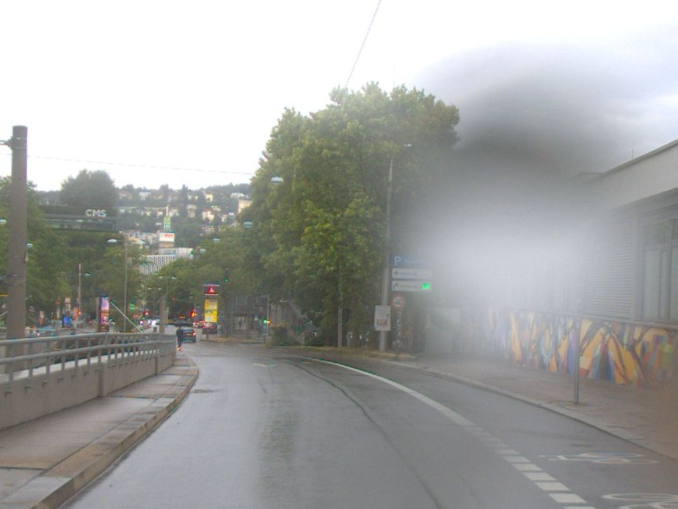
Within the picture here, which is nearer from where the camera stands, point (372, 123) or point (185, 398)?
point (185, 398)

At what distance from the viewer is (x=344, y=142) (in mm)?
58328

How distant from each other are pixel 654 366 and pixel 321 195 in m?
36.4

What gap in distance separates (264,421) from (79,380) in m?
2.81

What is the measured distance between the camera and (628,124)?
20.2 meters

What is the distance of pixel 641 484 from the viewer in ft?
35.4

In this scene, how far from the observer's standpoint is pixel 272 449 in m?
13.8

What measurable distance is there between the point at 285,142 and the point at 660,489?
201ft

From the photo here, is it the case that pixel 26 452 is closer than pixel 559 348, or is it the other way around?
pixel 26 452

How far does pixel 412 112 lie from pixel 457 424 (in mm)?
43678

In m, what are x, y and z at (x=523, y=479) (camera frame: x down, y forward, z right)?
(2.03, 11.14, 1.75)

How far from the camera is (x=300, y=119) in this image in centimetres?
7215

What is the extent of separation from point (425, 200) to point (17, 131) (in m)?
41.8

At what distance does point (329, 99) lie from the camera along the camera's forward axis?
61885mm

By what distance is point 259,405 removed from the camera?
21.6 meters

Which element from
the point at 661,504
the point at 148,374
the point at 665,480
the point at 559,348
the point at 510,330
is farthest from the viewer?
the point at 510,330

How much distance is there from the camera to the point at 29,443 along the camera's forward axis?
1292 cm

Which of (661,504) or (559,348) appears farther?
(559,348)

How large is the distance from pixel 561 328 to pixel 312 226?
22151 mm

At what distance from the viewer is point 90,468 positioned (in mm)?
10959

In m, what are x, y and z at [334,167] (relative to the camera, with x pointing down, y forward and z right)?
(-4.35, 62.39, -0.18)

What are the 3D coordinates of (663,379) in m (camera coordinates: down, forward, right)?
(2.44, 24.04, 6.68)

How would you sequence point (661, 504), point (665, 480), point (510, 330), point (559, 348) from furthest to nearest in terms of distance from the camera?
point (510, 330) > point (559, 348) > point (665, 480) > point (661, 504)
